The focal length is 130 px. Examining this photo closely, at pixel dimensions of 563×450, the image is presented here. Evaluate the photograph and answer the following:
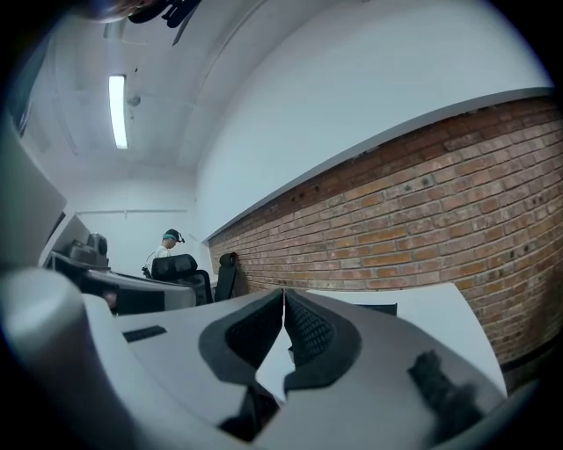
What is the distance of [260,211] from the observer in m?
1.17

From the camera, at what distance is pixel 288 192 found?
36.60 inches

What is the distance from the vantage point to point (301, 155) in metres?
0.67

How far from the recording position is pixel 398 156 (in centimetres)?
45.6

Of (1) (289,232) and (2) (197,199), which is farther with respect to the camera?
(2) (197,199)

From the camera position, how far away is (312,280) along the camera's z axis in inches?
31.79

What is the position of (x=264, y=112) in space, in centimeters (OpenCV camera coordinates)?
(-15.8, -90.9, 88.7)

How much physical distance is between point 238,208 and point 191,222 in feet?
6.49

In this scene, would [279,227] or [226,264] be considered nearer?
[279,227]

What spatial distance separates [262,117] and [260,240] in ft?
3.46

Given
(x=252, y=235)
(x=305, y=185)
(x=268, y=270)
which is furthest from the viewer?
(x=252, y=235)

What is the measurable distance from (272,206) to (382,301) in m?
0.94

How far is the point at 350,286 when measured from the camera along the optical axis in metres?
0.64

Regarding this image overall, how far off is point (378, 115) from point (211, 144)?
2344 mm

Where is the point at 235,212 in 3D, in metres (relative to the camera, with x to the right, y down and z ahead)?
(-0.457, -0.117, 1.209)

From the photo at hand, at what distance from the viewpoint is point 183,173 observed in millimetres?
2538

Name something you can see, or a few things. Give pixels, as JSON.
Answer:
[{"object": "person", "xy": [171, 237]}]

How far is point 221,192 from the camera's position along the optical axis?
4.811 feet
